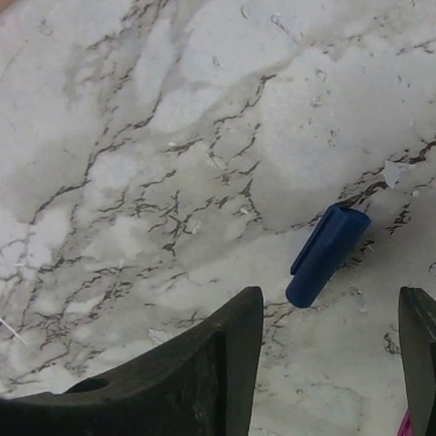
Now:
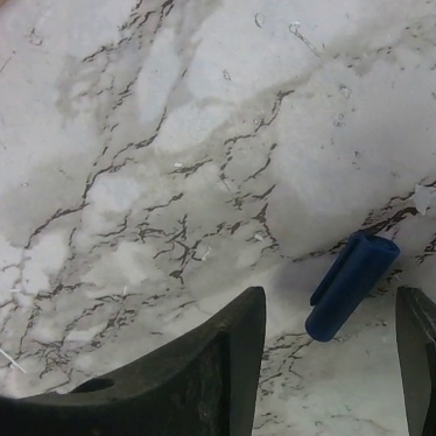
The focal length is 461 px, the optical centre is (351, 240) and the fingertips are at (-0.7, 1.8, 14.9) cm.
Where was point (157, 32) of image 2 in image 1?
[155, 22]
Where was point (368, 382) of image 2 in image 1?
[346, 351]
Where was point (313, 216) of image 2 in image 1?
[293, 191]
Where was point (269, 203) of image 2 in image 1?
[254, 179]
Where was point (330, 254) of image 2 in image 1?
[309, 226]
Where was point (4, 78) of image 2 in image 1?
[16, 65]
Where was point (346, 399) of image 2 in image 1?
[325, 367]
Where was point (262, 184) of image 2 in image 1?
[247, 161]
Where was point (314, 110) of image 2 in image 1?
[293, 92]
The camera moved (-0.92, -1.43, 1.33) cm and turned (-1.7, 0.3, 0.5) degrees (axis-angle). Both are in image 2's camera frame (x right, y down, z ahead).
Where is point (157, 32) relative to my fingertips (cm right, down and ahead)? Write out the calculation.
In image 1: (155, 22)
Lens distortion: small
Corrected for the turn = (155, 22) rotated by (1.7, -0.3, -0.5) degrees = (147, 6)
Parallax in y = 6 - 32 = -26 px
Pixels from centre = 6 - 240 = -234 px
Depth = (focal length × move down - pixels from centre × move ahead) / parallax = (461 × (-1.43) - (-234) × 1.33) / (-26) = (-659.23 - (-311.22)) / (-26) = -348.01 / (-26) = 13.4 cm
Right of the camera = (x - centre x) × depth / focal length = (157 - 351) × 13.4 / 461 = -5.6 cm
Down from the camera = (y - centre y) × depth / focal length = (32 - 240) × 13.4 / 461 = -6.0 cm
Offset = (right, down, depth) - fingertips = (-5.6, -6.0, 13.4) - (-0.7, 1.8, 14.9) = (-4.9, -7.8, -1.5) cm
Is that point where the fingertips would close? no
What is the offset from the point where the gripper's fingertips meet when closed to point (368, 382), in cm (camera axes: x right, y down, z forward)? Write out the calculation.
In image 1: (346, 351)
Lens distortion: small
Corrected for the turn = (346, 351) rotated by (1.7, -0.3, -0.5) degrees = (345, 337)
Parallax in y = 337 - 382 = -45 px
Pixels from centre = 337 - 240 = 97 px
Depth = (focal length × move down - pixels from centre × move ahead) / parallax = (461 × (-1.43) - 97 × 1.33) / (-45) = (-659.23 - 129.01) / (-45) = -788.24 / (-45) = 17.5 cm
Right of the camera = (x - centre x) × depth / focal length = (368 - 351) × 17.5 / 461 = 0.6 cm
Down from the camera = (y - centre y) × depth / focal length = (382 - 240) × 17.5 / 461 = 5.4 cm
Offset = (right, down, depth) - fingertips = (0.6, 5.4, 17.5) - (-0.7, 1.8, 14.9) = (1.3, 3.6, 2.6) cm
Is that point where the fingertips would close? no
